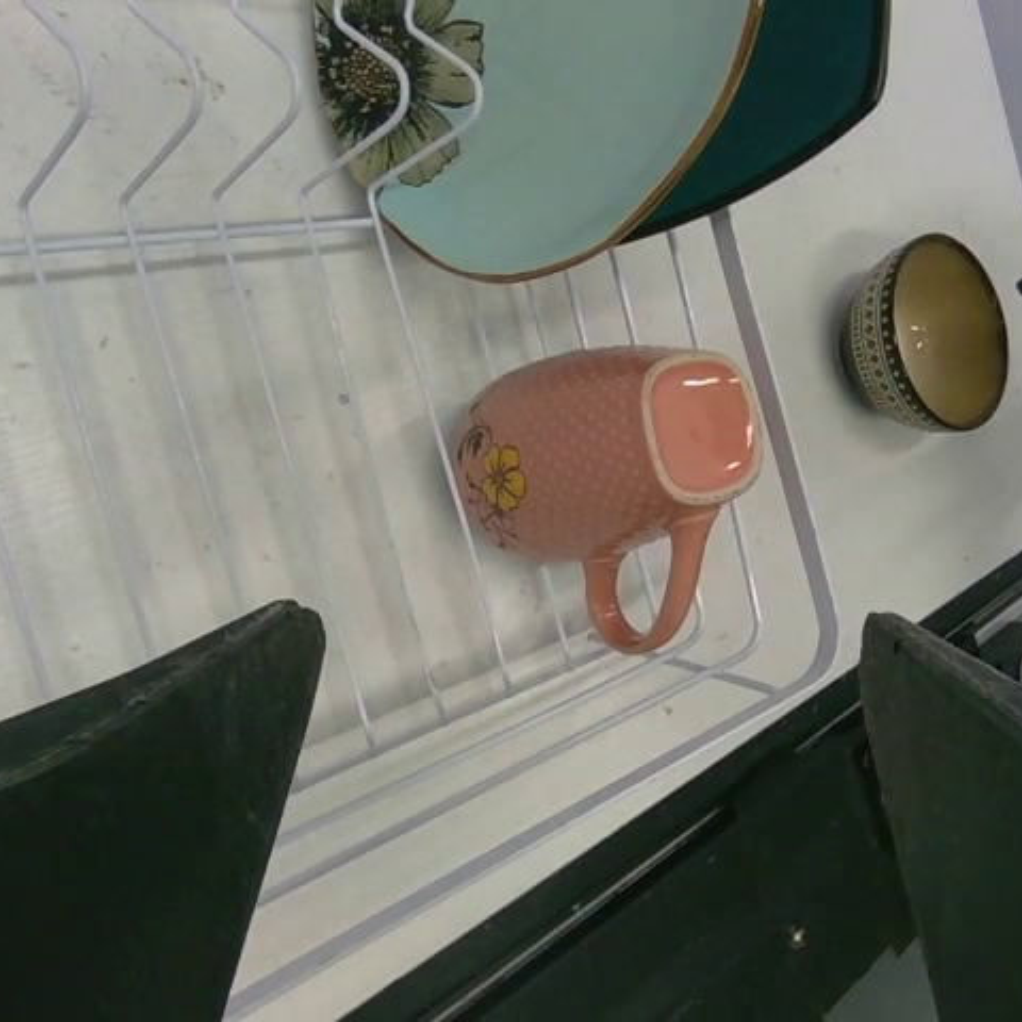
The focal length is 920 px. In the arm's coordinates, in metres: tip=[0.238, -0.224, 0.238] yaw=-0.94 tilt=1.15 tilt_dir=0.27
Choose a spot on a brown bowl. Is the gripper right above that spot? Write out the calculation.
Brown bowl: pixel (925, 341)
Where the gripper would land: (213, 635)
Gap right in the picture ≈ 0.362 m
Gap up in the picture ≈ 0.172 m
Picture right, in the arm's axes = (cos(yaw), sin(yaw)) = (cos(-0.94), sin(-0.94)) = (0.590, -0.808)
Picture up, in the arm's axes = (-sin(yaw), cos(yaw)) = (0.808, 0.590)
Move = gap right × picture right + gap up × picture up = 0.362 × (0.590, -0.808) + 0.172 × (0.808, 0.590) = (0.353, -0.191) m
Goal = tip + move = (0.238, -0.224) + (0.353, -0.191) = (0.591, -0.415) m
Length of the move = √(0.353² + (-0.191)²) = 0.401 m
Lined up (within 0.02 m)? 0.401 ≥ 0.02, so no
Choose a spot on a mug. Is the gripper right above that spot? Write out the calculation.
Mug: pixel (605, 448)
Where the gripper would land: (213, 635)
Gap right in the picture ≈ 0.086 m
Gap up in the picture ≈ 0.060 m
Picture right, in the arm's axes = (cos(yaw), sin(yaw)) = (cos(-0.94), sin(-0.94)) = (0.590, -0.808)
Picture up, in the arm's axes = (-sin(yaw), cos(yaw)) = (0.808, 0.590)
Move = gap right × picture right + gap up × picture up = 0.086 × (0.590, -0.808) + 0.060 × (0.808, 0.590) = (0.099, -0.034) m
Goal = tip + move = (0.238, -0.224) + (0.099, -0.034) = (0.337, -0.258) m
Length of the move = √(0.099² + (-0.034)²) = 0.105 m
Lined up (within 0.02 m)? 0.105 ≥ 0.02, so no
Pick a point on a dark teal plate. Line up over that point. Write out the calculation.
Dark teal plate: pixel (812, 84)
Where the gripper would land: (213, 635)
Gap right in the picture ≈ 0.122 m
Gap up in the picture ≈ 0.172 m
Picture right, in the arm's axes = (cos(yaw), sin(yaw)) = (cos(-0.94), sin(-0.94)) = (0.590, -0.808)
Picture up, in the arm's axes = (-sin(yaw), cos(yaw)) = (0.808, 0.590)
Move = gap right × picture right + gap up × picture up = 0.122 × (0.590, -0.808) + 0.172 × (0.808, 0.590) = (0.211, 0.003) m
Goal = tip + move = (0.238, -0.224) + (0.211, 0.003) = (0.449, -0.221) m
Length of the move = √(0.211² + 0.003²) = 0.211 m
Lined up already (within 0.02 m)? 0.211 ≥ 0.02, so no
